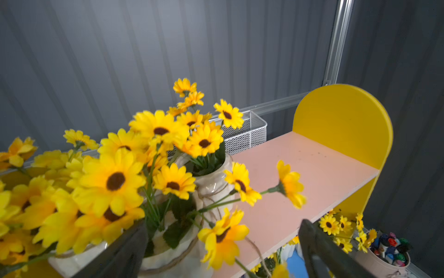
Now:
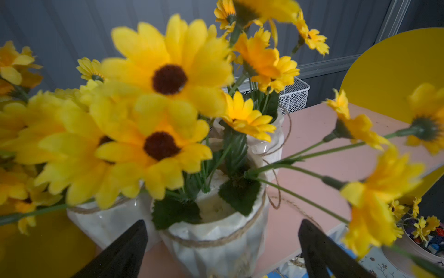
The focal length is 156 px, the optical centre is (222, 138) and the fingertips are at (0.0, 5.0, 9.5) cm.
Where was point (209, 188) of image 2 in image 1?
[163, 228]
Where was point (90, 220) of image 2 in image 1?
[68, 263]
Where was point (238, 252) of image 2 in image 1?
[179, 275]
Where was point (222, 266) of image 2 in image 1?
out of view
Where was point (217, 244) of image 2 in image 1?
[160, 271]
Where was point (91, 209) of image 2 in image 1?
[68, 254]
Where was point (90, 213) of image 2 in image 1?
[68, 257]
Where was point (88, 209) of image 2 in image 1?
[66, 254]
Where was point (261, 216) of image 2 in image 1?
[194, 248]
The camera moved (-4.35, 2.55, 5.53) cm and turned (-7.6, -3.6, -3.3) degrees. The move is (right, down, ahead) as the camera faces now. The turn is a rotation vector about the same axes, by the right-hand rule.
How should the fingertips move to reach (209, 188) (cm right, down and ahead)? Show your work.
Same point in image 1: (163, 228)
Lens distortion: small
With the camera's turn undone = (163, 228) rotated by (7.6, 3.6, 3.3) degrees = (173, 198)
Shift in x = 173 - 209 = -36 px
Pixels from centre = 173 - 222 = -49 px
Depth = (focal length × move right - pixels from centre × move ahead) / shift = (156 × (-4.35) - (-49) × 5.53) / (-36) = (-678.6 - (-270.97)) / (-36) = -407.63 / (-36) = 11.3 cm
Right of the camera ≈ -0.9 cm
Down from the camera ≈ 3.4 cm
From the fingertips = (right, down, depth) - fingertips = (-0.9, 3.4, 11.3) - (0.0, 5.0, 9.5) = (-0.9, -1.6, 1.8) cm
Is that point where the fingertips would close? no
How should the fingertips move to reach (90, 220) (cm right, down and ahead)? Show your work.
Same point in image 1: (68, 263)
Lens distortion: small
With the camera's turn undone = (68, 263) rotated by (7.6, 3.6, 3.3) degrees = (92, 219)
Shift in x = 92 - 90 = 2 px, too small to triangulate
Depth ≈ 11.5 cm
Right of the camera ≈ -9.7 cm
Down from the camera ≈ 5.7 cm
From the fingertips = (right, down, depth) - fingertips = (-9.7, 5.7, 11.5) - (0.0, 5.0, 9.5) = (-9.7, 0.7, 2.0) cm
Is that point where the fingertips would close? no
